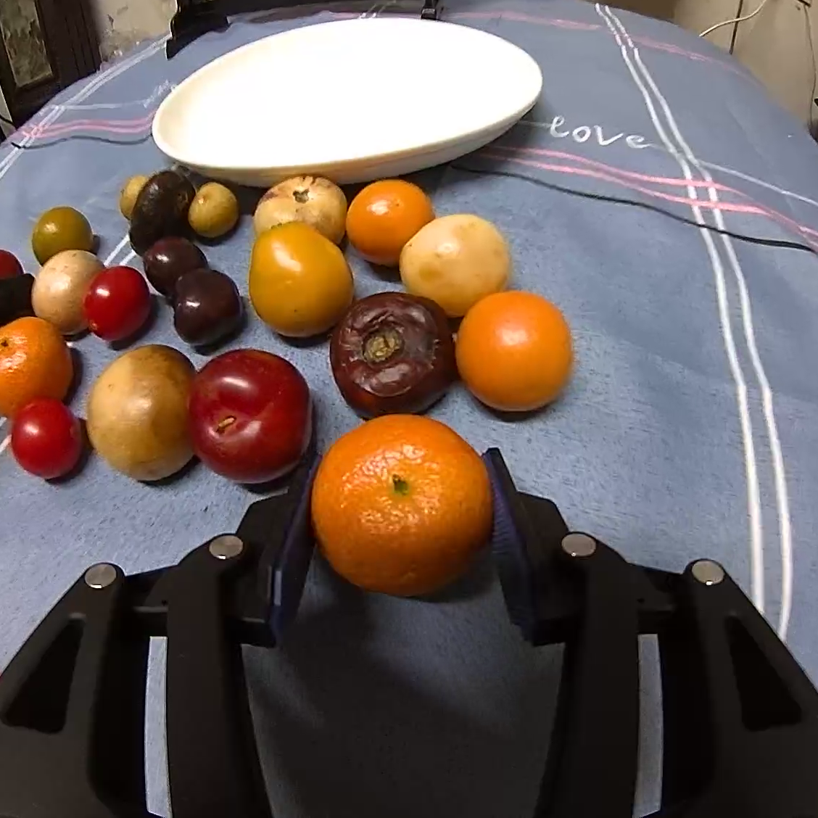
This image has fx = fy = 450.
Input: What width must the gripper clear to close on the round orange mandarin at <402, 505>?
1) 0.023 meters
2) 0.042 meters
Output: 2
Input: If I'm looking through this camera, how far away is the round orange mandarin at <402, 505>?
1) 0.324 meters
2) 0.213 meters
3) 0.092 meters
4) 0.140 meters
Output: 3
